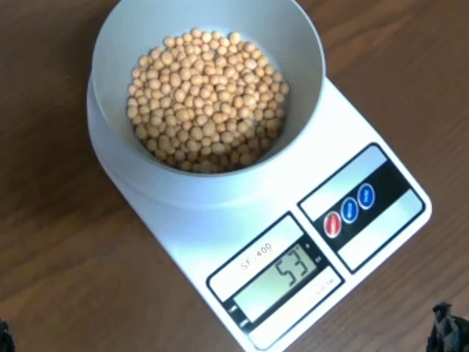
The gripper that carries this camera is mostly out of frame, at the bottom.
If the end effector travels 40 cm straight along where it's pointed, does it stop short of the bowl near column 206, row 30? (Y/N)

N

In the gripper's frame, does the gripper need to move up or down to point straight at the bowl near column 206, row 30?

In the gripper's frame, the vertical direction toward the bowl near column 206, row 30 is up.

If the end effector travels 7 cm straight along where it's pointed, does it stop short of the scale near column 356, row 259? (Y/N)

Y

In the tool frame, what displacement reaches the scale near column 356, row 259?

In the end effector's own frame, reaching the scale near column 356, row 259 takes a move of 8.3 cm to the right, 9.1 cm down and 15.7 cm forward.

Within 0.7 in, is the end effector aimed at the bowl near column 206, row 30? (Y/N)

N

